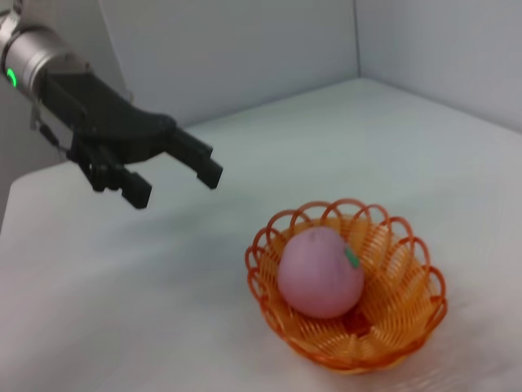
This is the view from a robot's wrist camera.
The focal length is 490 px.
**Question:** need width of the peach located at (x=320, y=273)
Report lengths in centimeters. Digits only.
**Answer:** 6.0

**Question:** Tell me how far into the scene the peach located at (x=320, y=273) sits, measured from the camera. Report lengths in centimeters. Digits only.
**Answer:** 33.5

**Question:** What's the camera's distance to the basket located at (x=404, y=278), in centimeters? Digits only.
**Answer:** 35.7

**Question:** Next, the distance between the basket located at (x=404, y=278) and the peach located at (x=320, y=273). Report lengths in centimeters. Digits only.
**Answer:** 6.7

